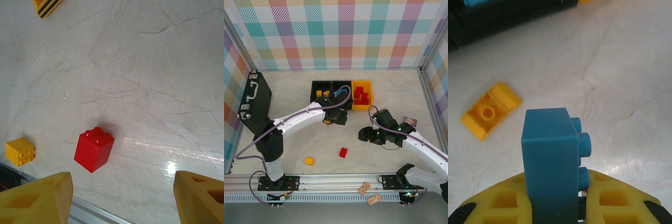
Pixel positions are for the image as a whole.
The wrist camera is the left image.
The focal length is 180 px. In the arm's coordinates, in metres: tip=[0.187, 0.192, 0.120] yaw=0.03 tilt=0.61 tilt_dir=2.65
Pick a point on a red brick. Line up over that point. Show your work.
Red brick: pixel (93, 150)
Where the gripper would land: (178, 130)
Error right in the picture ≈ -0.086 m
Error up in the picture ≈ -0.027 m
Picture right, in the arm's axes = (cos(yaw), sin(yaw)) = (cos(0.03), sin(0.03)) = (1.000, 0.030)
Picture up, in the arm's axes = (-sin(yaw), cos(yaw)) = (-0.030, 1.000)
Move = error right × picture right + error up × picture up = -0.086 × (1.000, 0.030) + (-0.027) × (-0.030, 1.000) = (-0.085, -0.030) m
New position = tip + move = (0.187, 0.192) + (-0.085, -0.030) = (0.102, 0.162) m
Distance to move = √((-0.085)² + (-0.030)²) = 0.090 m
Lined up before the move (within 0.02 m)? 0.090 ≥ 0.02, so no
